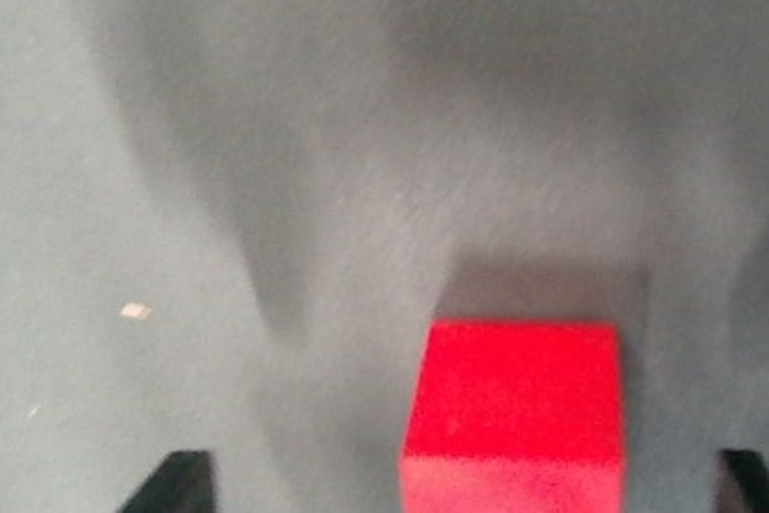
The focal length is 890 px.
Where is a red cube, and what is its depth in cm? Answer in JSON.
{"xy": [512, 461], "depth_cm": 13.9}
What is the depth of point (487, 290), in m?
0.165
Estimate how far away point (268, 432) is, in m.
0.184
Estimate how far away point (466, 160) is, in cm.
15.3
